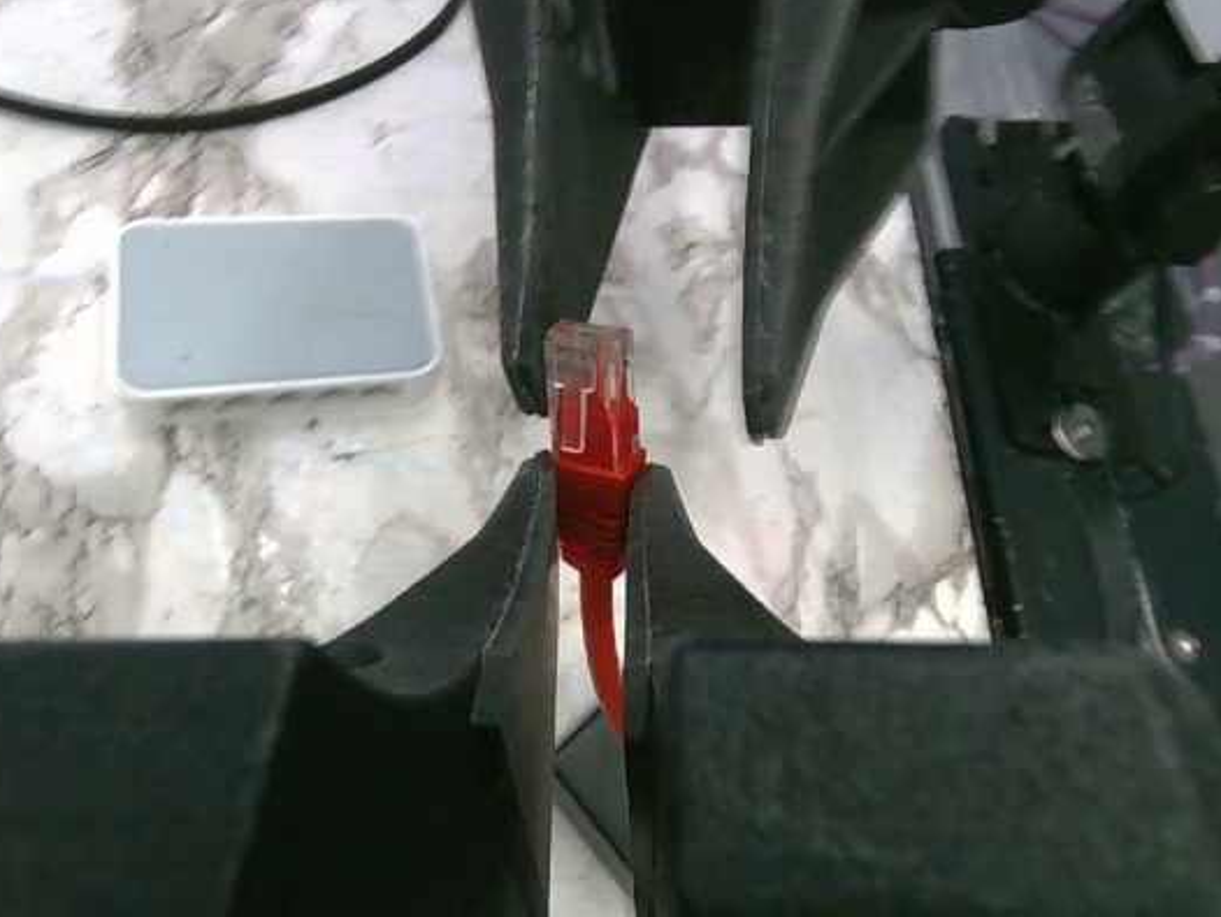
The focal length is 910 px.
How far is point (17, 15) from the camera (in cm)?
36.0
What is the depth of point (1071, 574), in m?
0.38
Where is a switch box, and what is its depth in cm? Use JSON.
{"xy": [275, 302], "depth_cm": 30.9}
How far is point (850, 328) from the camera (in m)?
0.41
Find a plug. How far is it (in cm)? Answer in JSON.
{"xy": [593, 412], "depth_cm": 13.4}
